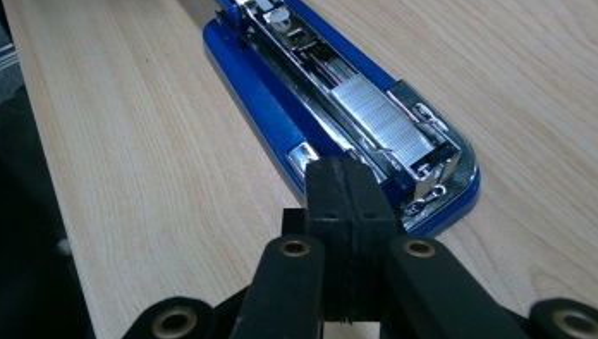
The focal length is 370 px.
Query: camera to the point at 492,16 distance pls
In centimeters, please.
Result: About 16.8 cm from the camera.
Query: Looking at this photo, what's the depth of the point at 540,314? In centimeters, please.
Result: Roughly 5.5 cm.
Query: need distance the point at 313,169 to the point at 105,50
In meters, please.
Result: About 0.150 m apart.
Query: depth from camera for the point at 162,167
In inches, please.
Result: 6.1 in from the camera.
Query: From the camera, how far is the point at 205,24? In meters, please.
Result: About 0.189 m.
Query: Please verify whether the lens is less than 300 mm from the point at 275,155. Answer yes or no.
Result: yes
